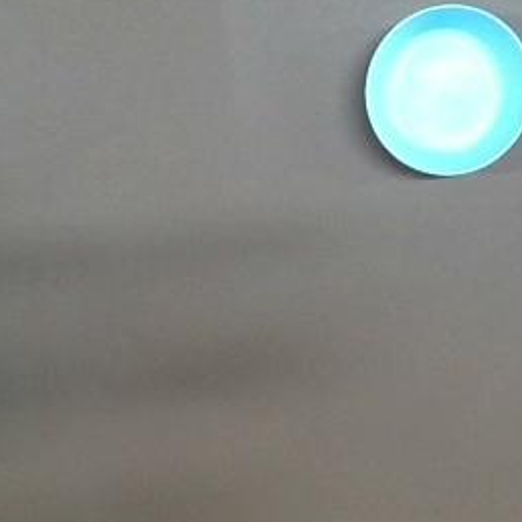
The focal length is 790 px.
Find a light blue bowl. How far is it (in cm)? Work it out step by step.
Pixel: (448, 83)
Edge pixels: (450, 5), (450, 175)
Size in pixels = 175 - 5 = 170 px
Physical size ≈ 12.5 cm
Depth = focal length * physical size / size in pixels = 790 * 12.5 / 170 = 58.1 cm
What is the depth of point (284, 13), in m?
0.60
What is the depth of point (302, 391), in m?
0.67
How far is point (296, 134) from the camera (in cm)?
62.0
